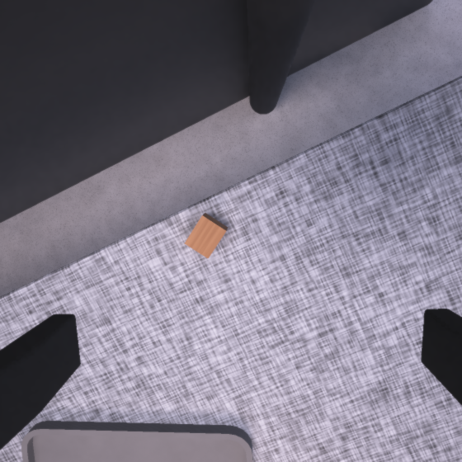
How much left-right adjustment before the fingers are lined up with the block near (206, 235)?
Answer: The side offset from the fingertips to the block near (206, 235) works out to 3.8 cm left.
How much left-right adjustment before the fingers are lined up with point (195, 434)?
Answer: The side offset from the fingertips to point (195, 434) works out to 5.4 cm left.
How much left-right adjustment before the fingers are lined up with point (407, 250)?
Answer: The side offset from the fingertips to point (407, 250) works out to 17.3 cm right.
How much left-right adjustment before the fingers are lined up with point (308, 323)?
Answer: The side offset from the fingertips to point (308, 323) works out to 7.2 cm right.
